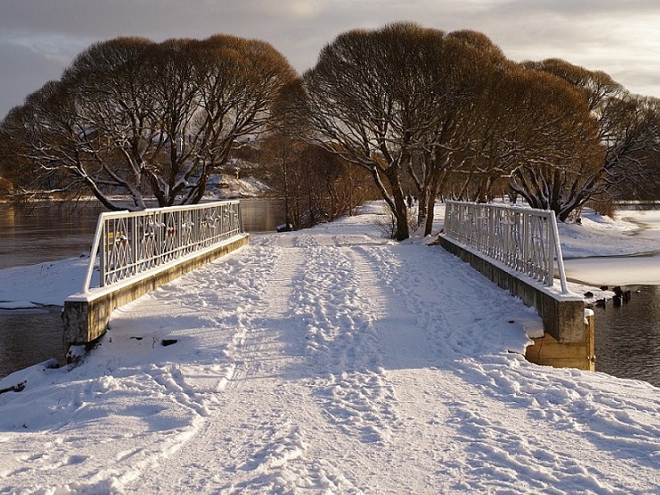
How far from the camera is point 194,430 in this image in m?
5.15

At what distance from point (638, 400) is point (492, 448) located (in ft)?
5.33

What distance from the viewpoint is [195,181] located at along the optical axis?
33.3 meters

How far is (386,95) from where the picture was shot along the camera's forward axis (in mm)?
24870

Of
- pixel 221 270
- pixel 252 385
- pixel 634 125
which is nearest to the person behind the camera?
pixel 252 385

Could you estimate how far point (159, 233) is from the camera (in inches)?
468

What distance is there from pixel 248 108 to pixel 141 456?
2790cm

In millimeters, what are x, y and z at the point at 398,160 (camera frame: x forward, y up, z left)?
(24735, 2853, -2231)

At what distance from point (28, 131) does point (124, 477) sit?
89.6ft

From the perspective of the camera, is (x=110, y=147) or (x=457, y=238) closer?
(x=457, y=238)

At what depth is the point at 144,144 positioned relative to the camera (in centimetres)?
3113

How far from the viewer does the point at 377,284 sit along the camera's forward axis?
1166 centimetres

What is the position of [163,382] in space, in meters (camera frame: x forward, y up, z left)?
(6.47, -1.17, 1.44)

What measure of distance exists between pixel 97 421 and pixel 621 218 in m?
58.9

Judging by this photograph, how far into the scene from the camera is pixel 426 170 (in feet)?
87.5

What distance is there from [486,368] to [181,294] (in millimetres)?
5011

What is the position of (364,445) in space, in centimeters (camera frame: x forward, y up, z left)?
(478, -125, -21)

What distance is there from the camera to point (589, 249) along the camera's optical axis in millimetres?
32281

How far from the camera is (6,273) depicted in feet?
73.4

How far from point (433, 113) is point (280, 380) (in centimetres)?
1953

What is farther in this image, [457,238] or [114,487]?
[457,238]

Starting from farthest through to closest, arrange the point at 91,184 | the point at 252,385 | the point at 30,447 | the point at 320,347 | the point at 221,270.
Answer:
the point at 91,184 → the point at 221,270 → the point at 320,347 → the point at 252,385 → the point at 30,447

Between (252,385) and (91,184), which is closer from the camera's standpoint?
(252,385)
